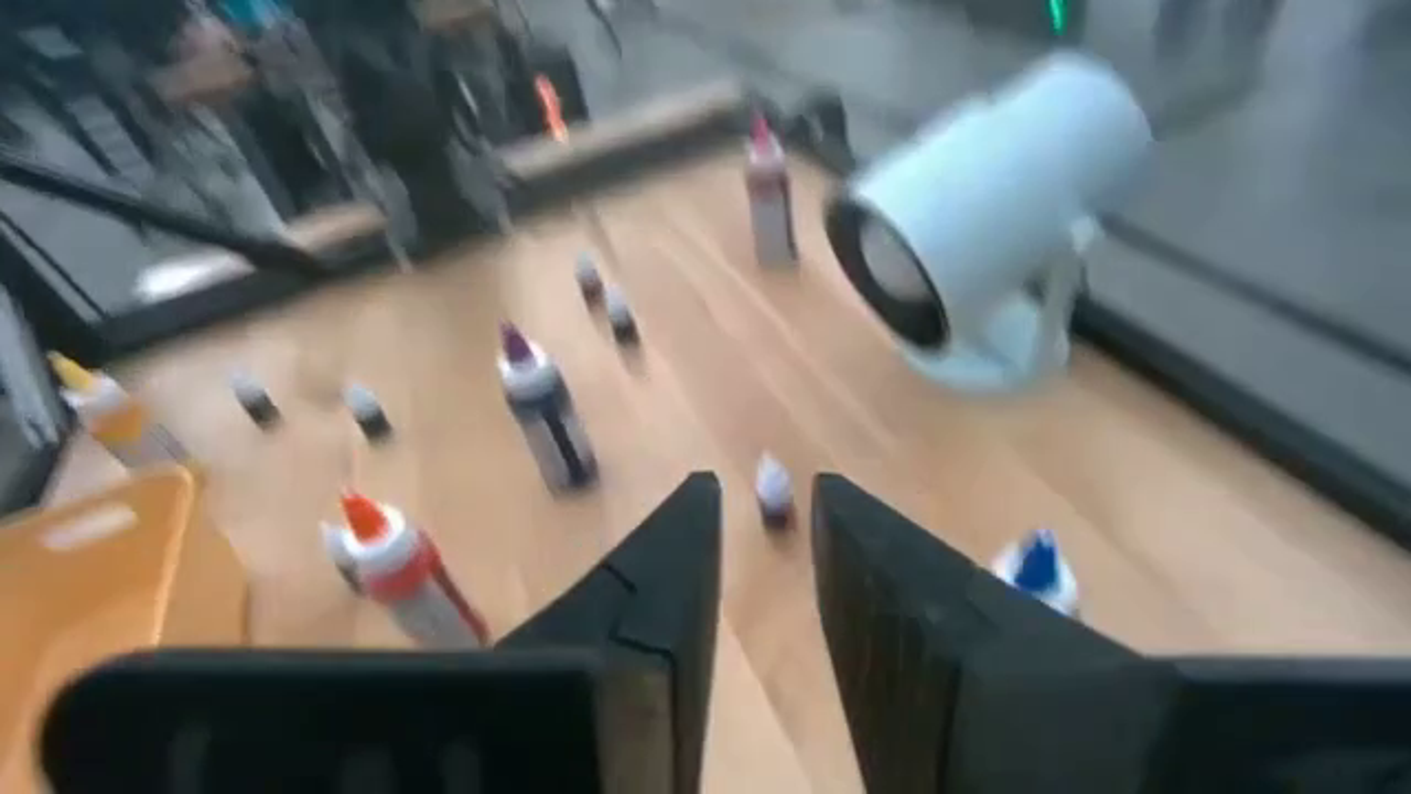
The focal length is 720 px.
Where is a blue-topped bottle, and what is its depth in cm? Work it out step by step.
Pixel: (1026, 561)
Endpoints: (1008, 546), (1077, 584)
Apparent size = sqrt((1077 - 1008)**2 + (584 - 546)**2) = 79 px
Real size ~ 2.6 cm
Distance from the camera = focal length * real size / apparent size = 720 * 2.6 / 79 = 23.7 cm
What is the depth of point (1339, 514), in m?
0.345
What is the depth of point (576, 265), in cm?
61.5
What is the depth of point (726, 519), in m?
0.409
